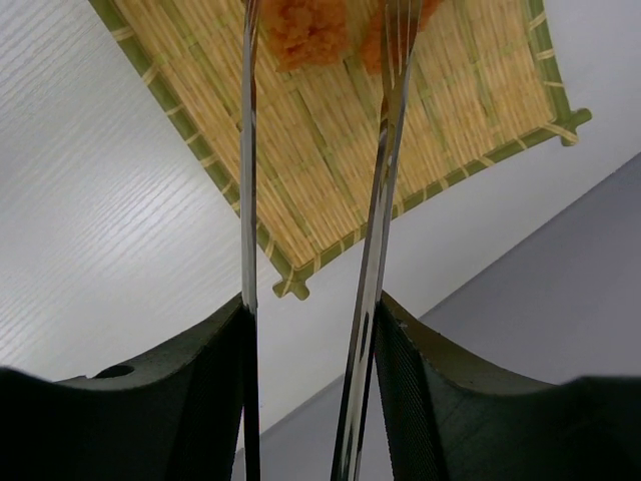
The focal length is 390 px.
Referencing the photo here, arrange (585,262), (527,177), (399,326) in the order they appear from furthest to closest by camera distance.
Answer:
(585,262)
(527,177)
(399,326)

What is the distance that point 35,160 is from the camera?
0.660 feet

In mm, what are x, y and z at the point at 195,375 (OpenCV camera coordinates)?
(-24, 25, 76)

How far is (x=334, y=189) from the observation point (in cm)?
24.4

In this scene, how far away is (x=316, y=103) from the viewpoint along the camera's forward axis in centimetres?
22.0

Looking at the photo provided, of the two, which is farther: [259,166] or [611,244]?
[611,244]

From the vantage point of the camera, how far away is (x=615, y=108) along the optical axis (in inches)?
10.81

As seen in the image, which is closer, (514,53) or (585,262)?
(514,53)

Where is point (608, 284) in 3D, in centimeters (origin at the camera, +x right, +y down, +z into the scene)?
(21.2, 3.0, 28.6)

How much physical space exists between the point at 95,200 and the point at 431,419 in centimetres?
21.5

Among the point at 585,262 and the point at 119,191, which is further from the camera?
the point at 585,262

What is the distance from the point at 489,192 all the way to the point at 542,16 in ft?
0.363

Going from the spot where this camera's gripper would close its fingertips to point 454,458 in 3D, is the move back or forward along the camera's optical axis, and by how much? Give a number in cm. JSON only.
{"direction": "back", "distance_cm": 8.7}

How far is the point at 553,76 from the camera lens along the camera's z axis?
0.234 m

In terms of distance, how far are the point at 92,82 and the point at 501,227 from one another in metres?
0.282

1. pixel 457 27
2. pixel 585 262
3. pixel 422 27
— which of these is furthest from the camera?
pixel 585 262

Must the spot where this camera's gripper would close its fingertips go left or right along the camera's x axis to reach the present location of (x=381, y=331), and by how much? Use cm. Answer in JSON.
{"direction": "right", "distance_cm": 2.2}

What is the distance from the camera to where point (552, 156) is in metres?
0.281

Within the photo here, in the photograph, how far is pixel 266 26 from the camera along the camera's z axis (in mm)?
179

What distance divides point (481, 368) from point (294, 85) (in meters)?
0.179

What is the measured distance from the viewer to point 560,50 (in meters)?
0.243

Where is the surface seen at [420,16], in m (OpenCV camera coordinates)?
(0.049, -0.111, 0.190)

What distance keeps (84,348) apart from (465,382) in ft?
0.878

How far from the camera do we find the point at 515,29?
0.734 ft

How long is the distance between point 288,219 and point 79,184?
0.117 meters

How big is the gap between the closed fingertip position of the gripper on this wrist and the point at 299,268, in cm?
9.9

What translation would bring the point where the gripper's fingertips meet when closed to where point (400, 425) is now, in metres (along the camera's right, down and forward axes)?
(0.023, 0.024, -0.055)
